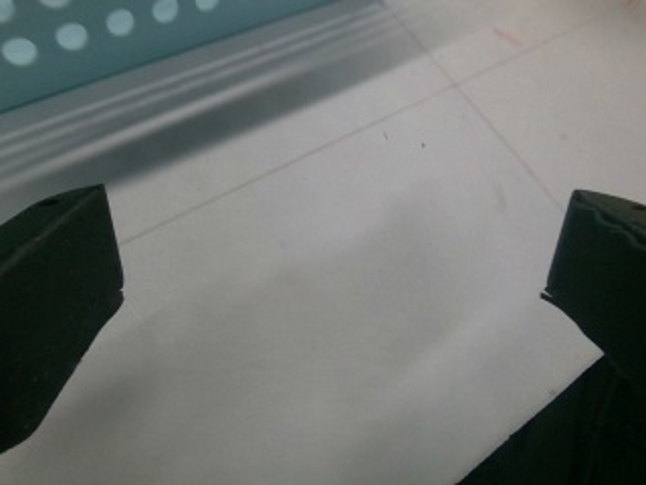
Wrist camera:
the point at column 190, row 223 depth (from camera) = 5 inches
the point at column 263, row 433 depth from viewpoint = 5 inches
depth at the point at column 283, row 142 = 6 inches
